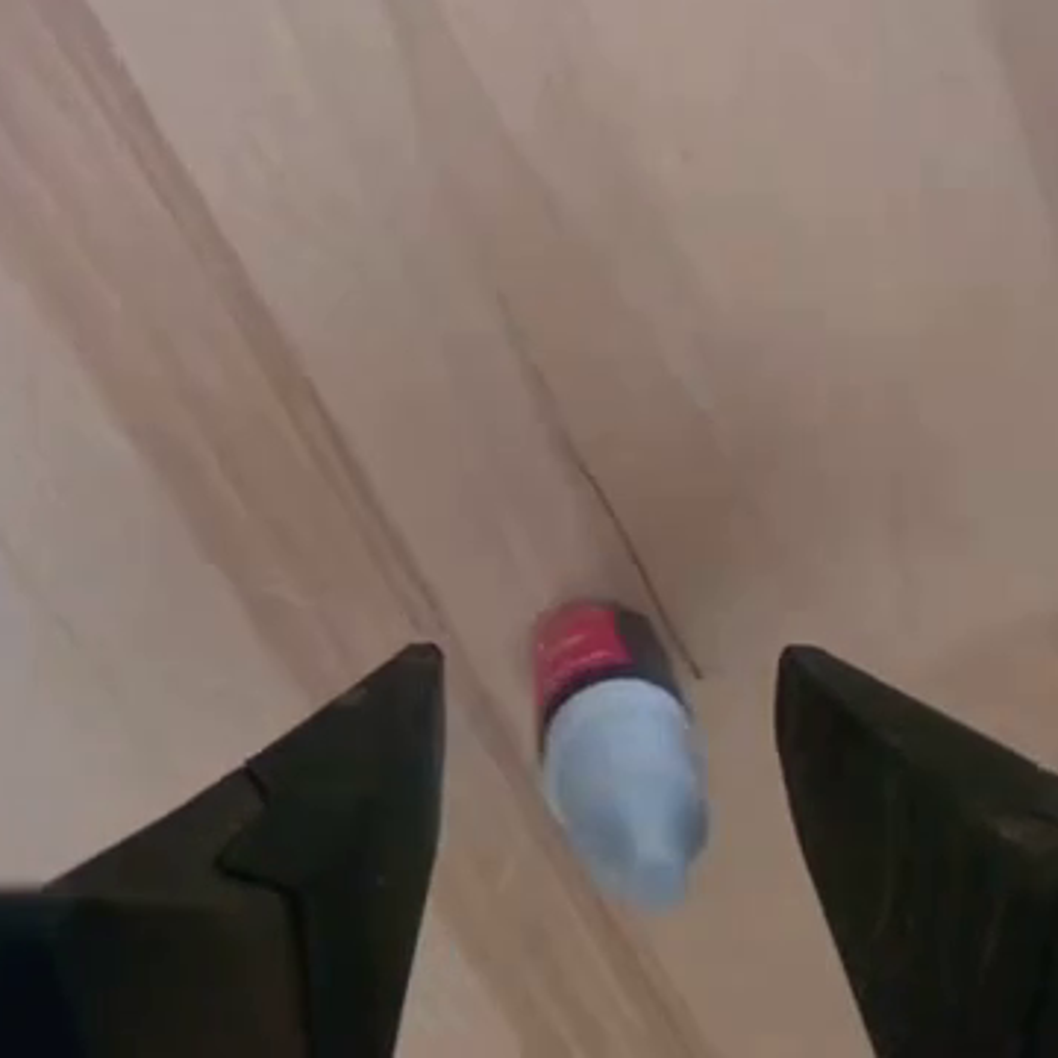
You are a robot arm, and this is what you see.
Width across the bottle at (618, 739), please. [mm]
Approximately 17 millimetres.
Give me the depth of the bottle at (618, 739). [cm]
The camera is 9.8 centimetres from the bottle at (618, 739).
